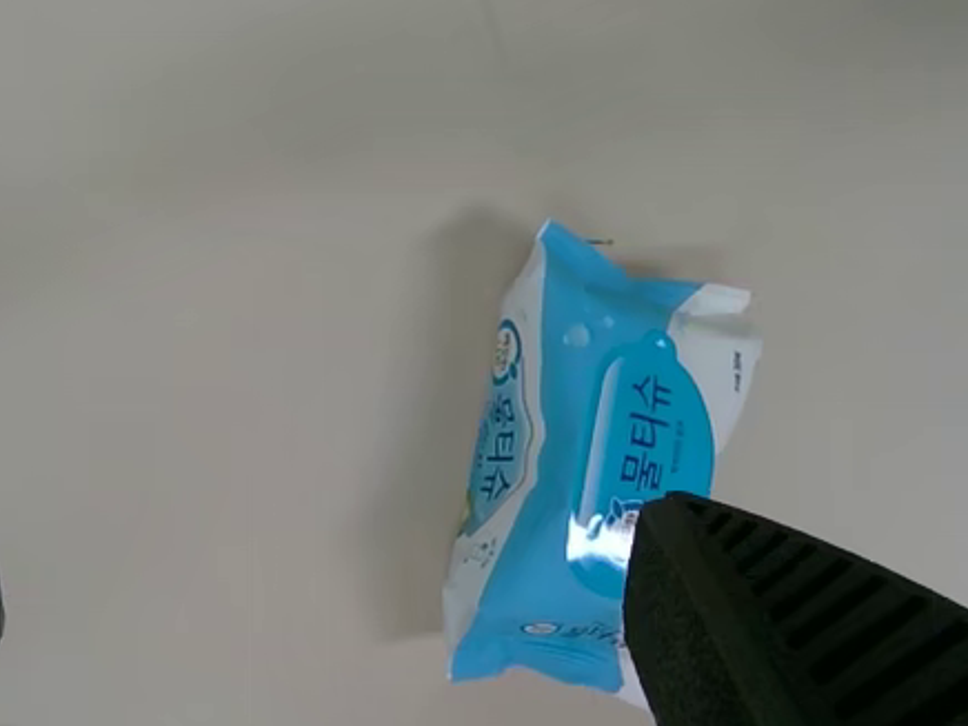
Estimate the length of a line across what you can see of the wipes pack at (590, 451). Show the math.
Real span ≈ 13.8 cm
Edge pixels: (521, 667), (647, 278)
Span in the image = √((647 - 521)² + (667 - 278)²) = 409 px
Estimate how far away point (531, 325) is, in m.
0.273
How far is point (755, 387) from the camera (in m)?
0.330
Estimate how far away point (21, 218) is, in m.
0.278
